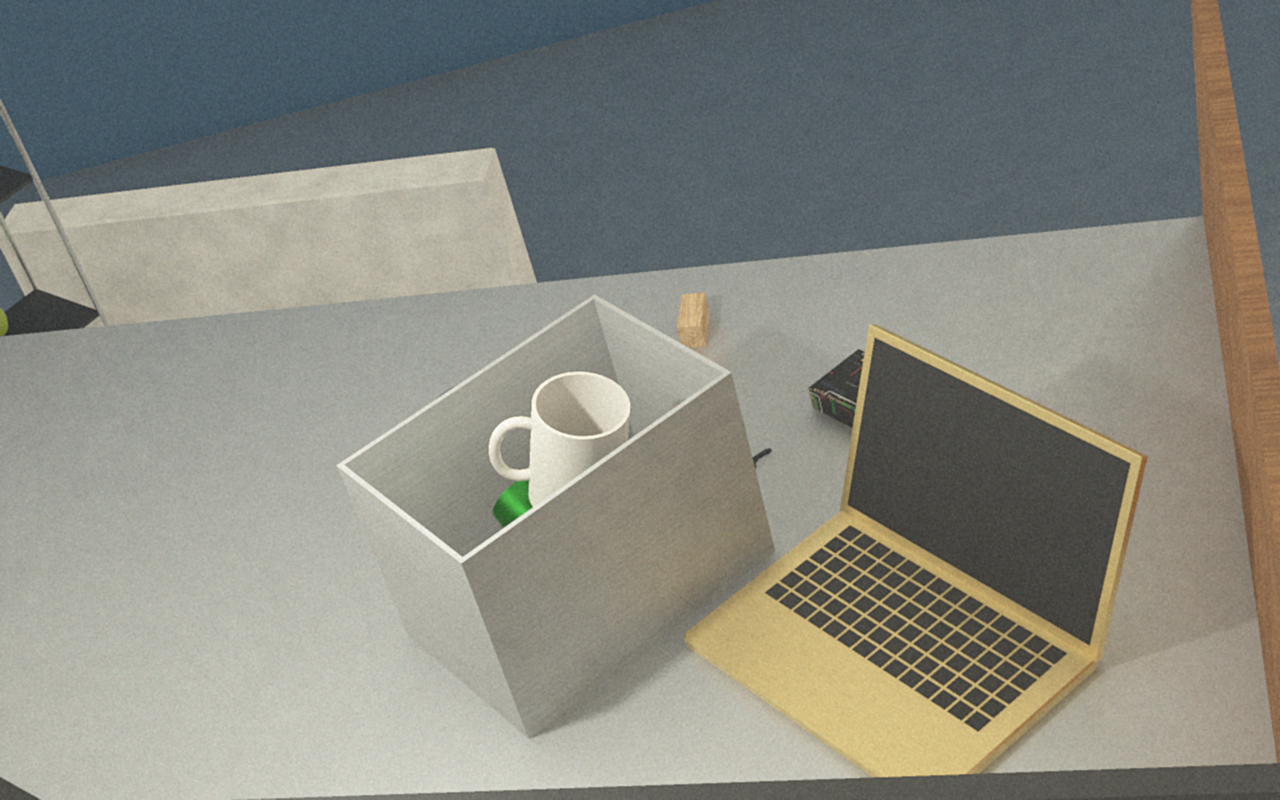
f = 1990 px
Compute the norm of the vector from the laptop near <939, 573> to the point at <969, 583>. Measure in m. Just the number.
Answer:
0.03
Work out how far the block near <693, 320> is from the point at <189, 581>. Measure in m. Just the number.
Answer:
0.60
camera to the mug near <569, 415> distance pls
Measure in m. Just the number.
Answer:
1.79
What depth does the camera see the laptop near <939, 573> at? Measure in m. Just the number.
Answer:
1.79
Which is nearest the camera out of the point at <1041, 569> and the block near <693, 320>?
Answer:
point at <1041, 569>
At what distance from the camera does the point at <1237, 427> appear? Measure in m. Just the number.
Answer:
1.76
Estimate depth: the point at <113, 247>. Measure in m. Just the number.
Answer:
3.11
